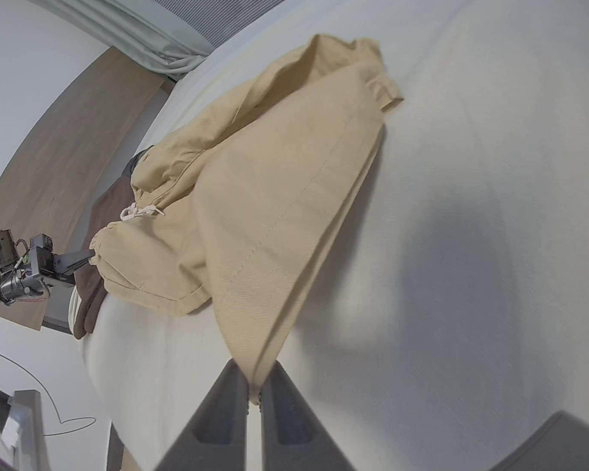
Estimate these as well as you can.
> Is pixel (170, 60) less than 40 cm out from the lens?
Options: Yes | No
No
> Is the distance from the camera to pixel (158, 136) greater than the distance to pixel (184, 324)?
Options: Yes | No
Yes
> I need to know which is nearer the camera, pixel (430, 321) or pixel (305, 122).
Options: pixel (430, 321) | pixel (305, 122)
pixel (430, 321)
